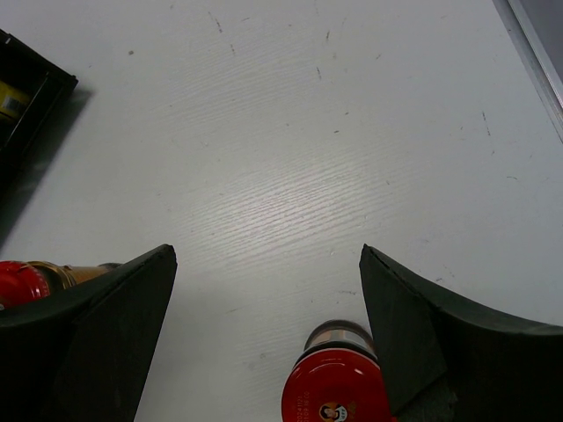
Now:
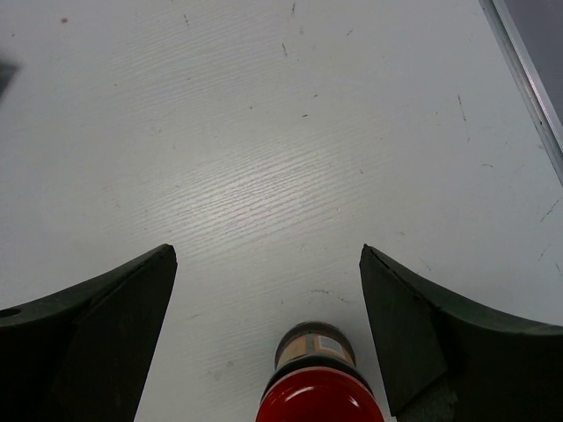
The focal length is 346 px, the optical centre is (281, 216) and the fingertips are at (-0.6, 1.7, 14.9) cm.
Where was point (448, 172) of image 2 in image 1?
[472, 184]
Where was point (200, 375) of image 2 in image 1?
[235, 365]
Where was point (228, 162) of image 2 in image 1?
[266, 173]
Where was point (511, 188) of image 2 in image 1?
[536, 200]
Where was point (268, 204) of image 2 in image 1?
[301, 211]
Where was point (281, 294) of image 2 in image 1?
[311, 293]
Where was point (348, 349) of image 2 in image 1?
[370, 343]
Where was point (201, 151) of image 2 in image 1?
[243, 163]
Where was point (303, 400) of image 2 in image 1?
[323, 374]
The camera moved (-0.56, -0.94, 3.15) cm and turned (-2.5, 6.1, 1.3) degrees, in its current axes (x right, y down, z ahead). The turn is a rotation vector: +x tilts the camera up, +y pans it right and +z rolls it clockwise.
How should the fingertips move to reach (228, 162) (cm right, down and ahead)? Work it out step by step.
Same point in image 1: (266, 173)
Lens distortion: small
Without the rotation = (266, 173) rotated by (2.5, -6.1, -1.3) degrees = (227, 158)
Parallax in y = 158 - 162 = -4 px, too small to triangulate
Depth: about 32.2 cm
Right of the camera = (x - centre x) * depth / focal length = (228 - 281) * 32.2 / 346 = -4.9 cm
Down from the camera = (y - centre y) * depth / focal length = (162 - 216) * 32.2 / 346 = -5.0 cm
From the fingertips = (right, down, depth) - fingertips = (-4.9, -5.0, 32.2) - (-0.6, 1.7, 14.9) = (-4.3, -6.7, 17.3) cm
Would closing now pinch that exact spot? no
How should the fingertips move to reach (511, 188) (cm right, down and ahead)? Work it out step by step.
Same point in image 1: (536, 200)
Lens distortion: small
Without the rotation = (536, 200) rotated by (2.5, -6.1, -1.3) degrees = (483, 181)
Parallax in x = 483 - 511 = -28 px
Pixels from centre = 483 - 281 = 202 px
Depth = (focal length * move right - pixels from centre * move ahead) / parallax = (346 * (-0.56) - 202 * 3.15) / (-28) = (-193.76 - 636.3) / (-28) = -830.06 / (-28) = 29.6 cm
Right of the camera: about 19.9 cm
Down from the camera: about -2.4 cm
From the fingertips = (right, down, depth) - fingertips = (19.9, -2.4, 29.6) - (-0.6, 1.7, 14.9) = (20.5, -4.1, 14.7) cm
Would closing now pinch that exact spot? no
